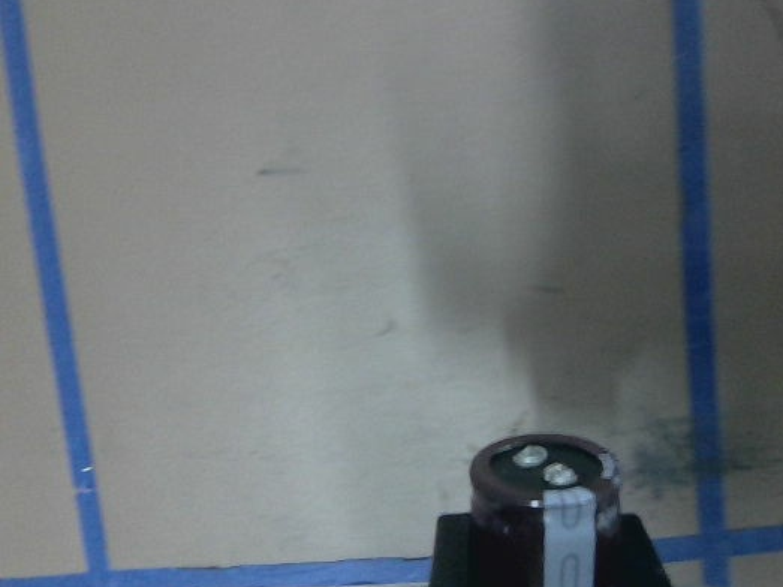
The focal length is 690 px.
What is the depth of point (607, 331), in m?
0.251
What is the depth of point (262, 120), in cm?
25.0
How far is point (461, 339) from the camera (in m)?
0.256
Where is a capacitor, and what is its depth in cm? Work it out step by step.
Pixel: (544, 529)
Opposite edges: (469, 549), (614, 549)
Apparent size = 614 - 469 = 145 px
Actual size ≈ 2.9 cm
Distance from the camera = focal length × actual size / apparent size = 690 × 2.9 / 145 = 13.8 cm
